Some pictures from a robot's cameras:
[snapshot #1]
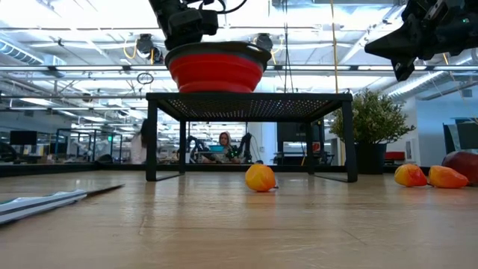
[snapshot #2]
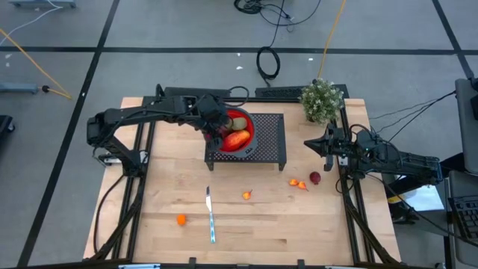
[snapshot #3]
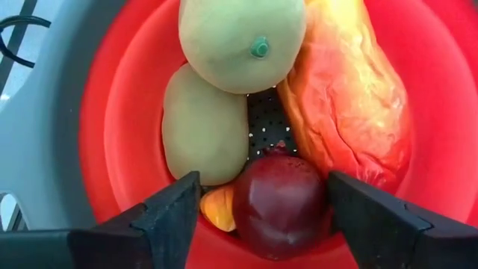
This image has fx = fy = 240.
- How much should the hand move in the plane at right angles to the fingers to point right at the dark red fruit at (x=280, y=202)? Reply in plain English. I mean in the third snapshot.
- Approximately 0.6 cm to the right and 0.5 cm down.
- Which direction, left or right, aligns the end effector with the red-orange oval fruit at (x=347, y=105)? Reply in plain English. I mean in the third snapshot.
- Pretty sure it's right.
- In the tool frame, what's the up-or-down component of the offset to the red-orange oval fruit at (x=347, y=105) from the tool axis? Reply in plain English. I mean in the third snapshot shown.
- Move 3.3 cm up.
